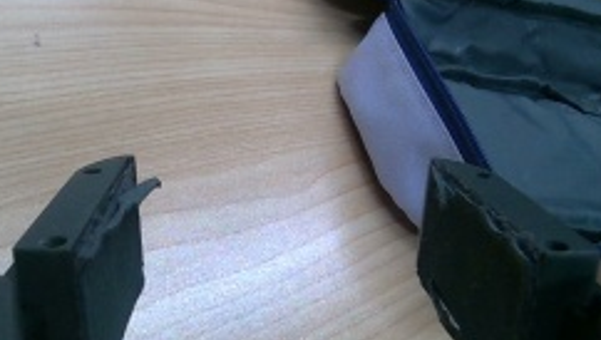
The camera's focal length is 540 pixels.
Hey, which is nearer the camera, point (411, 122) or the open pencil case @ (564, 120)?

Point (411, 122).

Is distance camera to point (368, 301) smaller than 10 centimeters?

No.

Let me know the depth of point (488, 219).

8.7 centimeters.

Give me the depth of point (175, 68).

21.9 centimeters.

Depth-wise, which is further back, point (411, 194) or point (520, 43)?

Point (520, 43).

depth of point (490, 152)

26.2 centimeters.

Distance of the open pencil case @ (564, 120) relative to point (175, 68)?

21.2 centimeters.

